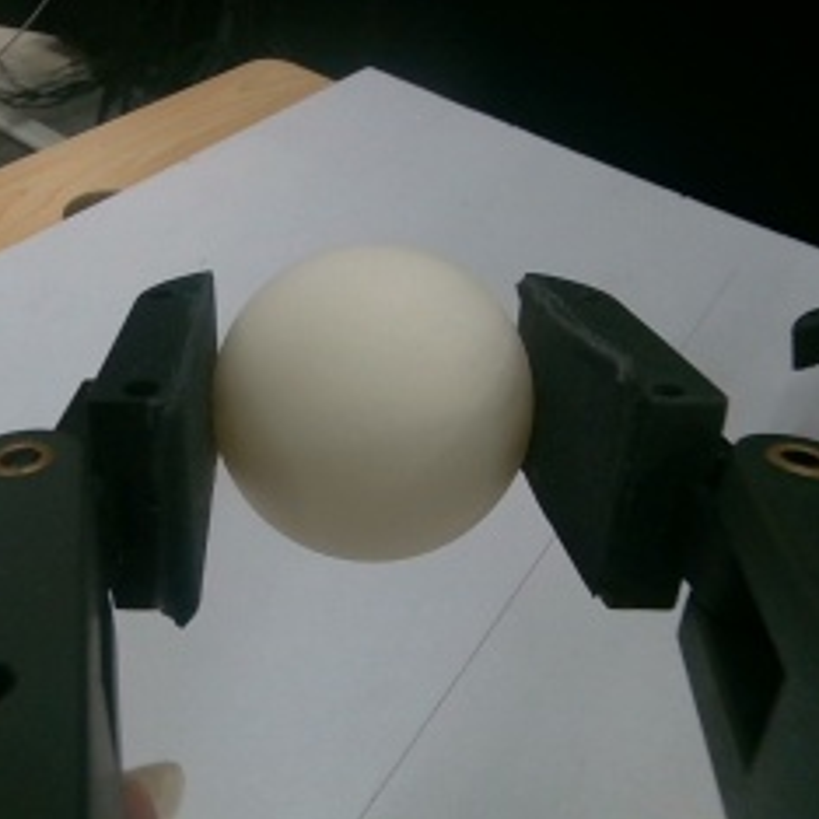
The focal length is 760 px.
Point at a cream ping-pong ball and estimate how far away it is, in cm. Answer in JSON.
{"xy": [372, 404], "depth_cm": 9.6}
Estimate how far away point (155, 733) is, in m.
0.232
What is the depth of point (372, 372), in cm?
9.7
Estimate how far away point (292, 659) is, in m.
0.253
